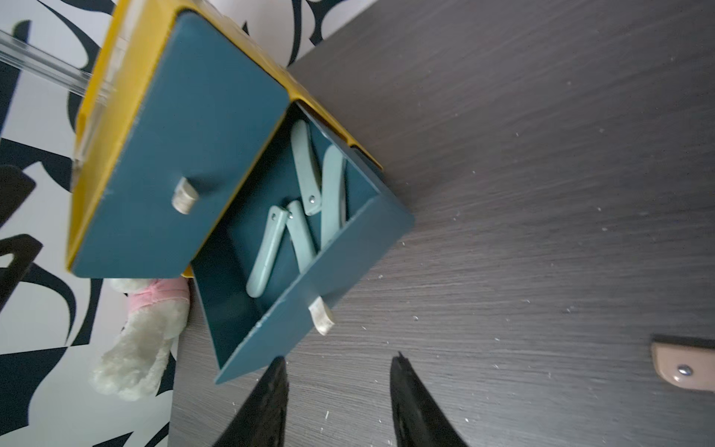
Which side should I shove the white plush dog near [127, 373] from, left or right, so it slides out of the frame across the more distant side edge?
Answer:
Left
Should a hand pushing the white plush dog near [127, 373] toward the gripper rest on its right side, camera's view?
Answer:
No
